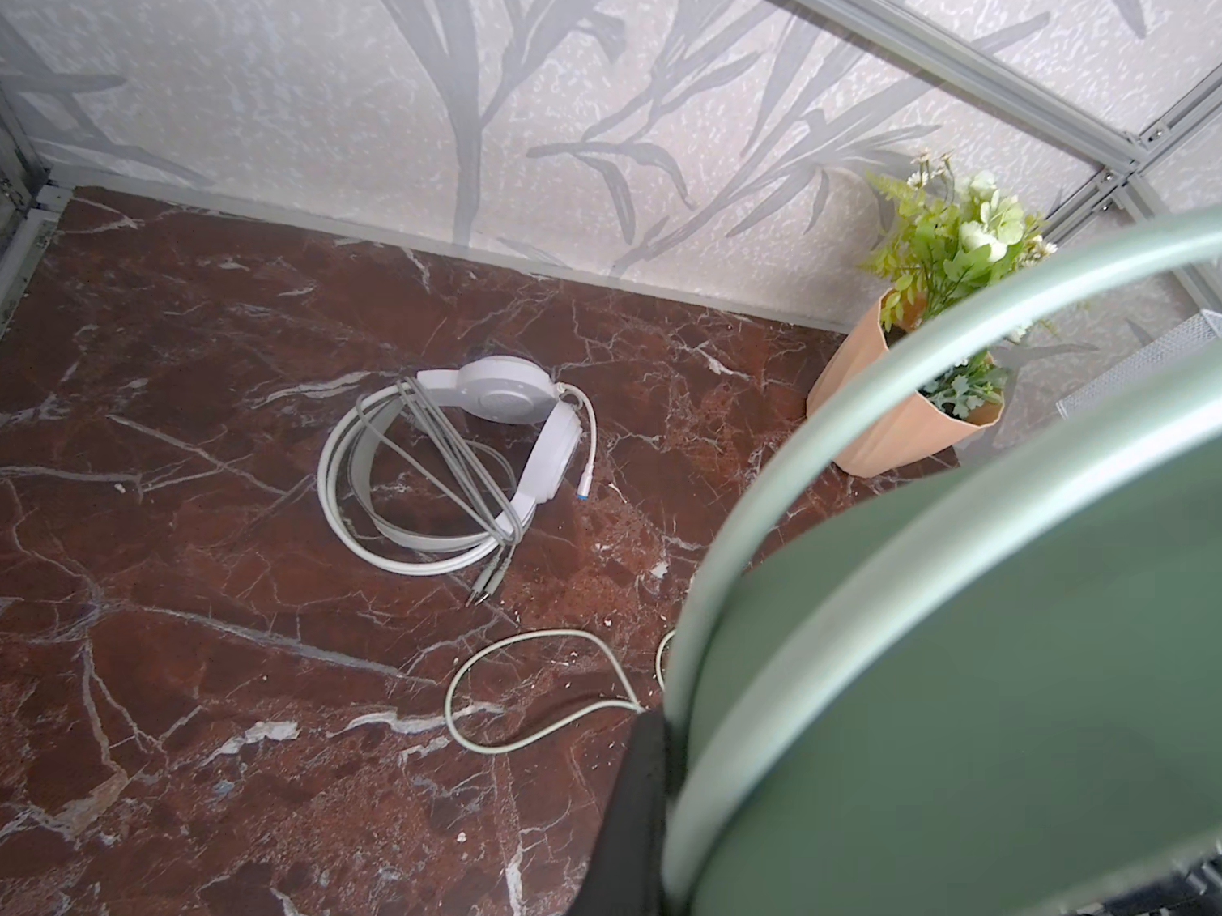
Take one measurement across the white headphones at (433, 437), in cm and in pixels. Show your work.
True size ≈ 17.8 cm
Endpoints: (383, 388), (525, 529)
Apparent size = √((525 − 383)² + (529 − 388)²) = 200 px
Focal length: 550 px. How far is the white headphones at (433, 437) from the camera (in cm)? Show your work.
Depth = focal length × true size / apparent size = 550 × 17.8 / 200 = 49.0 cm
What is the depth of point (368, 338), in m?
0.565
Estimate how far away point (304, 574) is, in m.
0.448
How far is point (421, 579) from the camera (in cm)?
48.2
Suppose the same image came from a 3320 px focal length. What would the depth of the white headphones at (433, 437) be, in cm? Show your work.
Depth = focal length × true size / apparent size = 3320 × 17.8 / 200 = 295.5 cm
